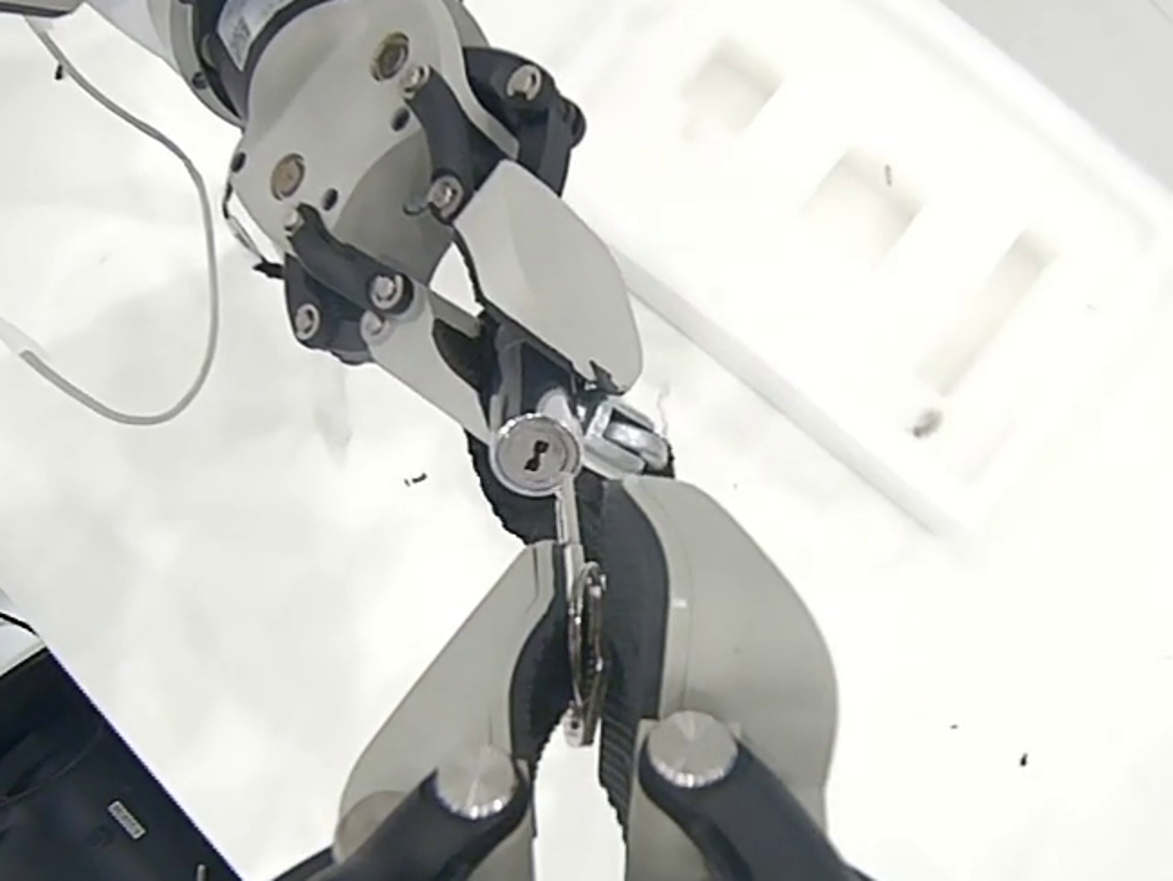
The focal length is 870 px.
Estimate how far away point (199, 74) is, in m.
0.255
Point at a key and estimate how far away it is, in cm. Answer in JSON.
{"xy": [576, 602], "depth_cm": 11.5}
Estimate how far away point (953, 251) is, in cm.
44.1
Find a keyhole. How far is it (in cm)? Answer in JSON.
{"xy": [536, 452], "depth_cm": 18.1}
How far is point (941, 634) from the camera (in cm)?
46.9
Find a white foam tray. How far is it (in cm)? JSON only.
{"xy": [908, 219], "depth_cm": 44.2}
